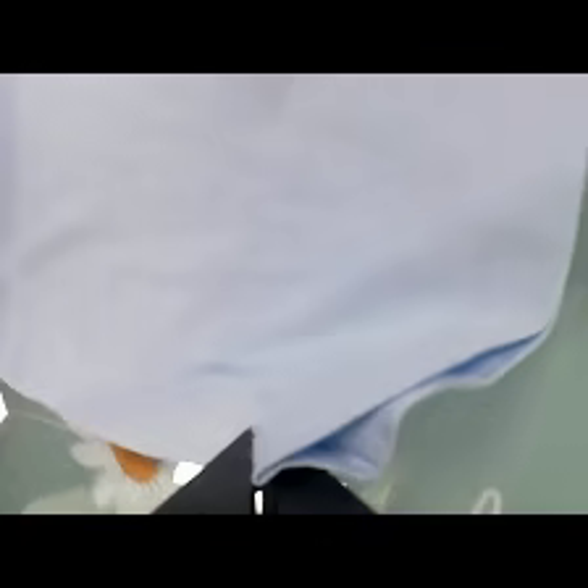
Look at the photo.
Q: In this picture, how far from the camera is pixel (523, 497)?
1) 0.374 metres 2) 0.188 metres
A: 2
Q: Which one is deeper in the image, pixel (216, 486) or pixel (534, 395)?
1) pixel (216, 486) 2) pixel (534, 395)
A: 2
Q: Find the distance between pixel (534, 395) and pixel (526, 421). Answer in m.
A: 0.009 metres
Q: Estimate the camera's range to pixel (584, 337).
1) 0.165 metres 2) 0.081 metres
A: 1
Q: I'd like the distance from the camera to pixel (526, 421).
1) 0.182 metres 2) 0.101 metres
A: 1
